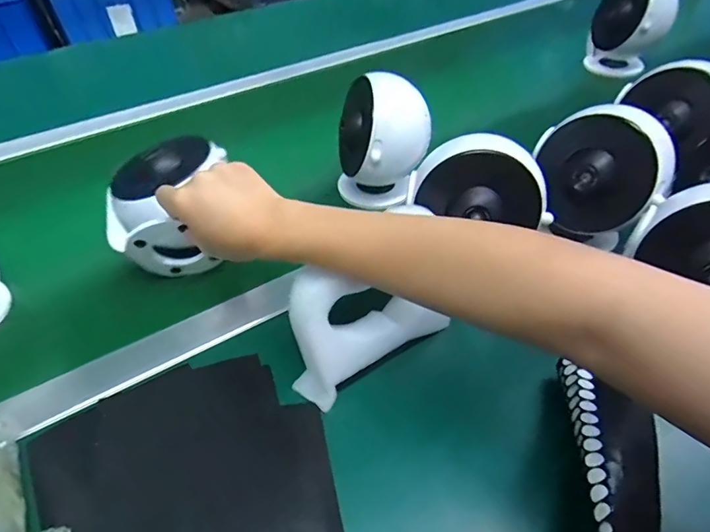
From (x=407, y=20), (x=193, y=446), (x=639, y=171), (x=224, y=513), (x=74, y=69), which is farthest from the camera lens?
(x=407, y=20)

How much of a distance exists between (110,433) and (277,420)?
11.8 centimetres

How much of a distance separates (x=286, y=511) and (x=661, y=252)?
1.030ft

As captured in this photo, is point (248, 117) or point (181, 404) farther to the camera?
point (248, 117)

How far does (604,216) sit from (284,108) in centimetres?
81.5

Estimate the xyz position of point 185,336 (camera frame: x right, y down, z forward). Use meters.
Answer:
(-0.168, 0.070, 0.435)

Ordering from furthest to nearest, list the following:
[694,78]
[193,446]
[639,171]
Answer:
[694,78]
[639,171]
[193,446]

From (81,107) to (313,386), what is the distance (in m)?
0.97

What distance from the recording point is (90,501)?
27.8cm

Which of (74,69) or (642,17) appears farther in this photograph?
(74,69)

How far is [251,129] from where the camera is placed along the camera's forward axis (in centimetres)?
103.8

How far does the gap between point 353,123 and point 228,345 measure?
0.831ft

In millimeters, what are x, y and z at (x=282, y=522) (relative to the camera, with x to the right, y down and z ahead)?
(-45, 159, 265)

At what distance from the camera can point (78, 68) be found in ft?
3.13

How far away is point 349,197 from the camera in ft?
1.68

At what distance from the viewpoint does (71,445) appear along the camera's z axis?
0.30 m

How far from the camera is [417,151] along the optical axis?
0.47m

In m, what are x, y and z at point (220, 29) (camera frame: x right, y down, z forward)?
(-0.270, -0.467, 0.931)

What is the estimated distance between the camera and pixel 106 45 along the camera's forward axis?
0.95m

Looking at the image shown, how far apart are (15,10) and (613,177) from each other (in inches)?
73.29

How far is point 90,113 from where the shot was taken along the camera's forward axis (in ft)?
3.29

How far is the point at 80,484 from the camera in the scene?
11.24 inches
